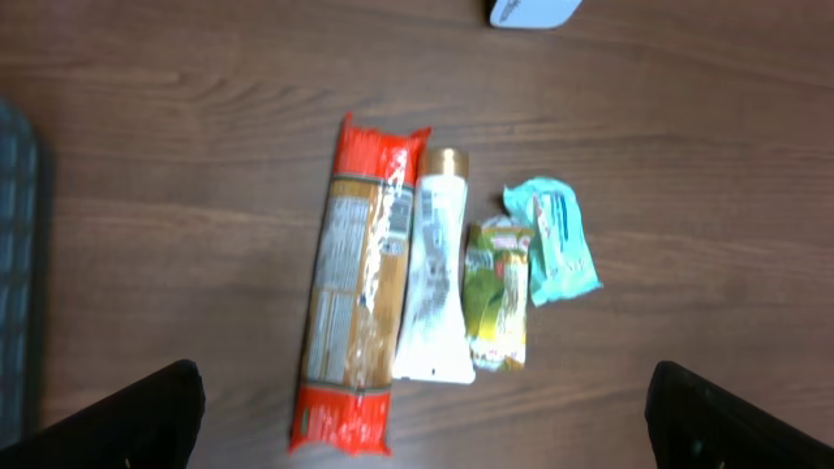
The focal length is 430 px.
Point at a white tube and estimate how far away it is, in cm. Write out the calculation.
Location: (433, 287)
Edges: (434, 149), (434, 381)
Size in pixels = 381 - 149 = 232 px
True size ≈ 20.5 cm
Distance = focal length × true size / size in pixels = 430 × 20.5 / 232 = 38.0 cm
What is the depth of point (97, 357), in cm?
35.5
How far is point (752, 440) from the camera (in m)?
0.063
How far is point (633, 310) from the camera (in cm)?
46.2
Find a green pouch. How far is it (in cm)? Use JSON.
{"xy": [495, 293], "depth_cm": 37.9}
